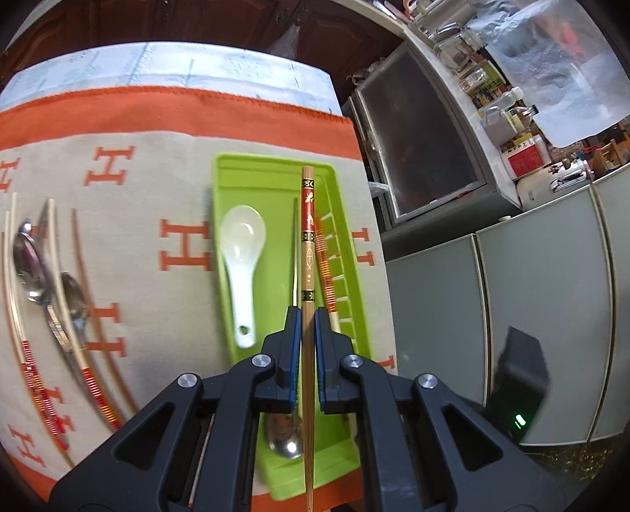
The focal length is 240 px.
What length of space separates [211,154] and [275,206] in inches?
3.33

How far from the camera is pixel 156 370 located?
14.3cm

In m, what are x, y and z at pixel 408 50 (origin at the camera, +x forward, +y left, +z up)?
(0.526, -0.316, 0.624)

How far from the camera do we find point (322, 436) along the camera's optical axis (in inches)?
7.31

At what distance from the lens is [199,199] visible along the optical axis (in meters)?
0.20

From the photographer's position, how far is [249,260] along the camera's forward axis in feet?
0.63

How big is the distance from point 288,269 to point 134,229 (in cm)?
14.2

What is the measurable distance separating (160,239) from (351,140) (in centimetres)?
26.2

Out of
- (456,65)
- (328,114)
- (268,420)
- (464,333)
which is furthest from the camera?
(456,65)

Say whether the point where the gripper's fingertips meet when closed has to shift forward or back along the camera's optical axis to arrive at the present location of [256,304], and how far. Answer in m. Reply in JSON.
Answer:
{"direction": "forward", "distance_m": 0.066}

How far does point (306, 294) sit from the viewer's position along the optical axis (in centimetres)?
11.6

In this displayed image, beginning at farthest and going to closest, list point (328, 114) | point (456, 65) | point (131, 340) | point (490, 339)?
point (456, 65) > point (490, 339) > point (328, 114) > point (131, 340)

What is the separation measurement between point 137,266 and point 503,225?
0.60 m

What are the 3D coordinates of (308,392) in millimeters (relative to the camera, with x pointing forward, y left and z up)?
(109, 0, -74)

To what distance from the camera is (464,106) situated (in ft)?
1.48

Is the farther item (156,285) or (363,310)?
(363,310)

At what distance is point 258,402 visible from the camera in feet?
0.21

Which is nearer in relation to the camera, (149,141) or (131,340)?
(131,340)

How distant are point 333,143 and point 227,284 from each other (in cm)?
21.7

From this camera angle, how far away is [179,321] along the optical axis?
0.16 m

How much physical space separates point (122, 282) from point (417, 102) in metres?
0.75

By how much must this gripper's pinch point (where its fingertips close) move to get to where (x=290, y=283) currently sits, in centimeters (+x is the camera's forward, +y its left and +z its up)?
(8.5, 1.6, 0.3)

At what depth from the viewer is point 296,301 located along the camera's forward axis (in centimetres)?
21.1

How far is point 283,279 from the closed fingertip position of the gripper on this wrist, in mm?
86

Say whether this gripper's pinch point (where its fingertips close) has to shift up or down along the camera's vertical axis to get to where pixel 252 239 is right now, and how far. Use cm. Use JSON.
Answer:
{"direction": "up", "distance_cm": 4.2}

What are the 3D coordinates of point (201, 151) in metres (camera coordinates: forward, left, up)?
(0.208, 0.105, 0.094)

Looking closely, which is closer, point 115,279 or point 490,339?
point 115,279
